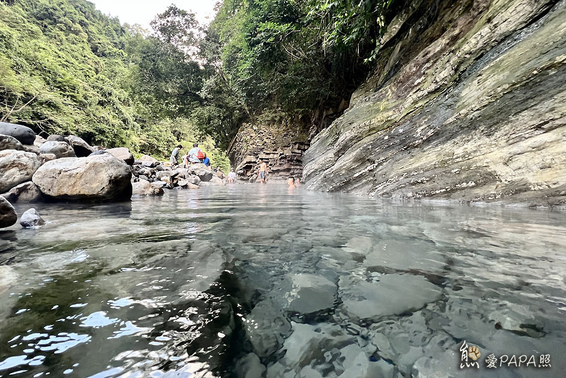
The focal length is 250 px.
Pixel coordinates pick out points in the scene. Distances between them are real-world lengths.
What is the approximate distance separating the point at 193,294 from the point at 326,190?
5.86 meters

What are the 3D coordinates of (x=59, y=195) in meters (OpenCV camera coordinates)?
(-3.34, 0.09, 3.74)

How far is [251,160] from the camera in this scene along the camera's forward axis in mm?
15195

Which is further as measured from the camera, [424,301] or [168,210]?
[168,210]

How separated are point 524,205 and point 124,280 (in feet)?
13.1

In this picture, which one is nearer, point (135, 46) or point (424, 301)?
point (424, 301)

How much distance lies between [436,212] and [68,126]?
599 inches

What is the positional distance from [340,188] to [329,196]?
1.04 m

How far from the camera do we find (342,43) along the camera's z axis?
7496 millimetres

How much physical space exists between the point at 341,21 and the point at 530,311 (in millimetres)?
6573

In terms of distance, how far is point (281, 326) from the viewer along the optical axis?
79cm

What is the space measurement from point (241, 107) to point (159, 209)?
14474 mm

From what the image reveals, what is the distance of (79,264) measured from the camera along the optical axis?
1.21 meters

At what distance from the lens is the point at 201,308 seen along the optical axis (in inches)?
33.6

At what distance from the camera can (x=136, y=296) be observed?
3.02ft

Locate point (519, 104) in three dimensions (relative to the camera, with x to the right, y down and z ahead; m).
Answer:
(3.01, -1.07, 3.18)

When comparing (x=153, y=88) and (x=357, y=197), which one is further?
(x=153, y=88)

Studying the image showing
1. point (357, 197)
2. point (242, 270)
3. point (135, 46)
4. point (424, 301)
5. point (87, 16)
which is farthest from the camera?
point (87, 16)

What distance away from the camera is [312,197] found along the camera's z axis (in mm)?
5188

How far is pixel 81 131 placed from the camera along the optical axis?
12.8 metres

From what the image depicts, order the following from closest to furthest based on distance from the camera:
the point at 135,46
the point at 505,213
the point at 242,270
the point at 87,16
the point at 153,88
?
the point at 242,270
the point at 505,213
the point at 153,88
the point at 135,46
the point at 87,16

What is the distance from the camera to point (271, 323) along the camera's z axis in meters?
0.81

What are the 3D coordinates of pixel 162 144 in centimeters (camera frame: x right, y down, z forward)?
(-1091, -402, 2253)
